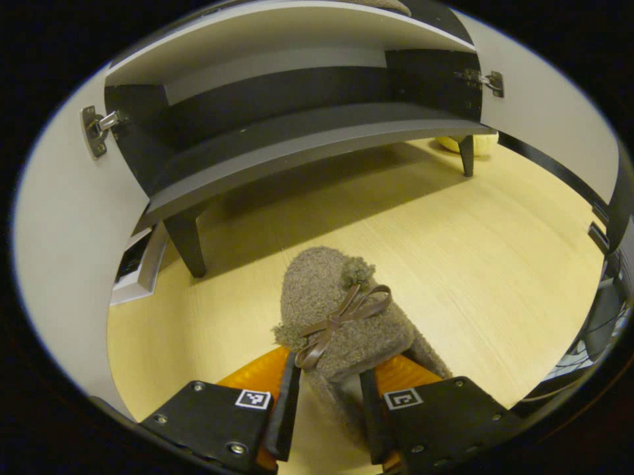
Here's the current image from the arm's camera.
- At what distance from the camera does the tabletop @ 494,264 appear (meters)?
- 0.171 m.
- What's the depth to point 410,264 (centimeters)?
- 19.8 cm.
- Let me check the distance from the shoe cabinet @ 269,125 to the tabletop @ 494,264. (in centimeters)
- 34.6 cm.
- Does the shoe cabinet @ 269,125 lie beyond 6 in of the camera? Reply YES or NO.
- YES.
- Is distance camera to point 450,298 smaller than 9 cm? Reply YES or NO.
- NO.
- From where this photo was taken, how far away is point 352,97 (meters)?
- 0.329 m.
